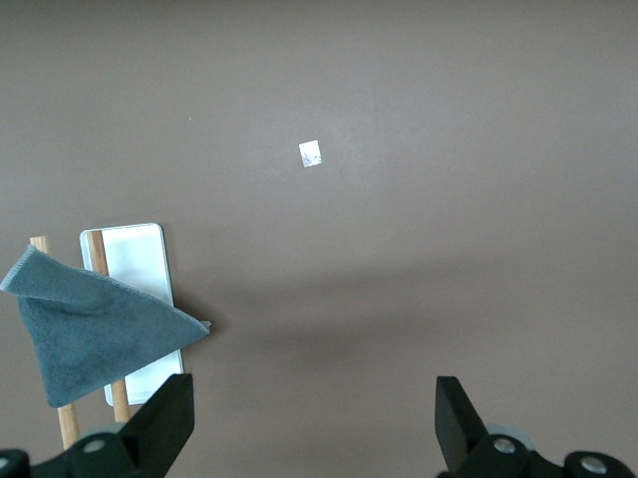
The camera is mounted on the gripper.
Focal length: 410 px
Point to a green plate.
No green plate in view

